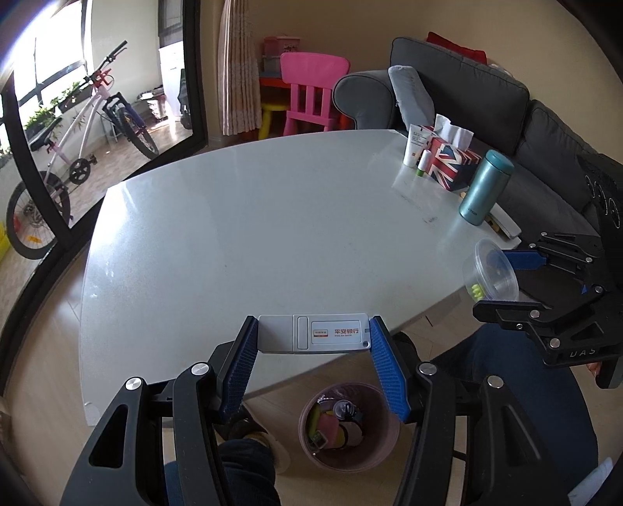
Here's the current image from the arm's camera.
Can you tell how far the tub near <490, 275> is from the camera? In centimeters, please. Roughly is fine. ~14 centimeters
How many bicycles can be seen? One bicycle
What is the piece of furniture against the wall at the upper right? It is a dark grey sofa.
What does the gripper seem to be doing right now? It is holding a white rectangular object with a label between its two jaws, above a bin by the table.
